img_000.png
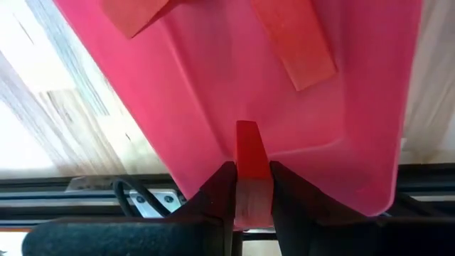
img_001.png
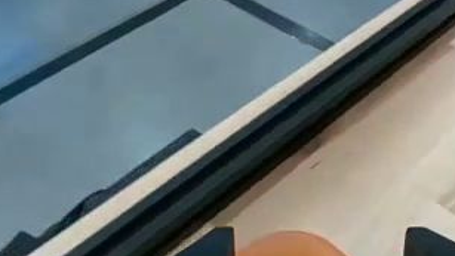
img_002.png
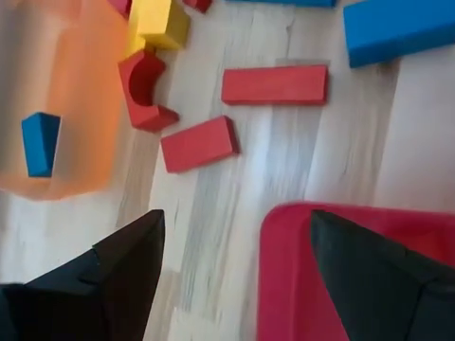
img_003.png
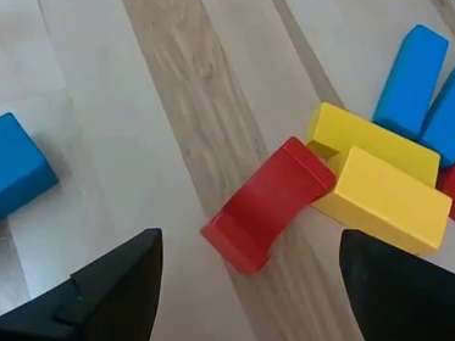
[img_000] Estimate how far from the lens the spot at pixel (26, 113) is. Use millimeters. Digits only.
205
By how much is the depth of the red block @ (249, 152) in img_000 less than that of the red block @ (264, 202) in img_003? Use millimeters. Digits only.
95
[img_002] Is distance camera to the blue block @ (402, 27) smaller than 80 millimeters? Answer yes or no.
No.
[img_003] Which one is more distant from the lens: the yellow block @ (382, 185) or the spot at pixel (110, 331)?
yellow block @ (382, 185)
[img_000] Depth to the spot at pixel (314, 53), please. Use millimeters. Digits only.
139
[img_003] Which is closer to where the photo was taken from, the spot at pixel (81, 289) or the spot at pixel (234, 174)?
spot at pixel (81, 289)
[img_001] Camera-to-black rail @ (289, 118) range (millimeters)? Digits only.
256
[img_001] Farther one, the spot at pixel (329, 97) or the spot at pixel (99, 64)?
spot at pixel (99, 64)
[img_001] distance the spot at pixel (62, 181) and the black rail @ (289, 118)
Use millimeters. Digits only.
1271
